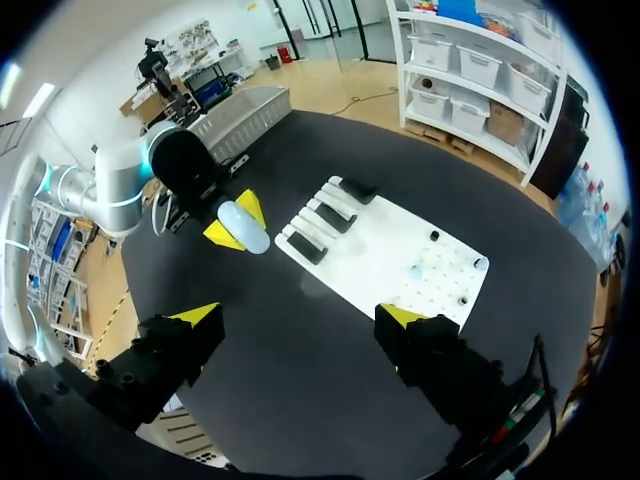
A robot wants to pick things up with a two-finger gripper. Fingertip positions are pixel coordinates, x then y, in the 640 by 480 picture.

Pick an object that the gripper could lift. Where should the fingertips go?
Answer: [[345, 204], [368, 185]]

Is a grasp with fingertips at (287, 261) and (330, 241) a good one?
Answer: Yes

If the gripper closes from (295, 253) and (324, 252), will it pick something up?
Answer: No

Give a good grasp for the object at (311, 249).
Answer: [[300, 264], [319, 241]]

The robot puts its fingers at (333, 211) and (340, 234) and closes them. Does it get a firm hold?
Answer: No

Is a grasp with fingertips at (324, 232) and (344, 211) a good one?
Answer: Yes

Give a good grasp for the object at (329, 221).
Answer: [[328, 233], [345, 212]]

